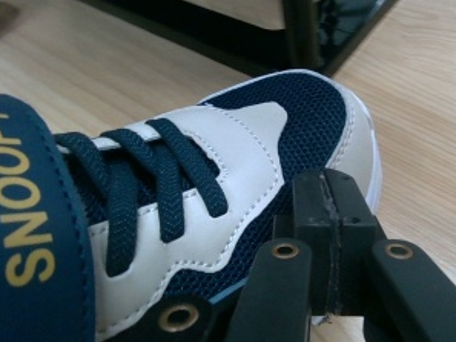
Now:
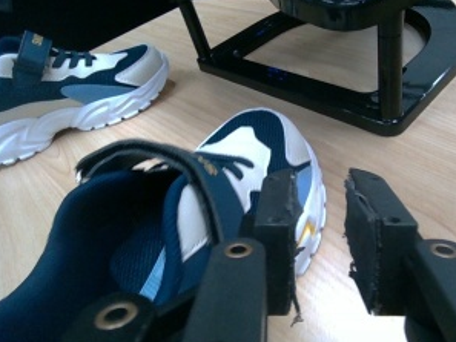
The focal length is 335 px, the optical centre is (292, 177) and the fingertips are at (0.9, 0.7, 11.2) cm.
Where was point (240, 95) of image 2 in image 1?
[110, 33]
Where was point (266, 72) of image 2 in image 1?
out of view
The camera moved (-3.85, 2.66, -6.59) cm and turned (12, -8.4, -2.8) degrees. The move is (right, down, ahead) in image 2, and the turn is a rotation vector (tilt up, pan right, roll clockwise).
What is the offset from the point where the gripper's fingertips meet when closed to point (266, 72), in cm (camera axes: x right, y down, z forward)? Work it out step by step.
Same point in image 1: out of view, so can't triangulate
Estimated depth: about 34.1 cm
Right of the camera = (x - centre x) * depth / focal length = (266 - 292) * 34.1 / 335 = -2.6 cm
Down from the camera = (y - centre y) * depth / focal length = (72 - 177) * 34.1 / 335 = -10.7 cm
Offset = (right, down, depth) - fingertips = (-2.6, -10.7, 34.1) - (0.9, 0.7, 11.2) = (-3.5, -11.4, 22.9) cm
Would closing now pinch that exact spot? no
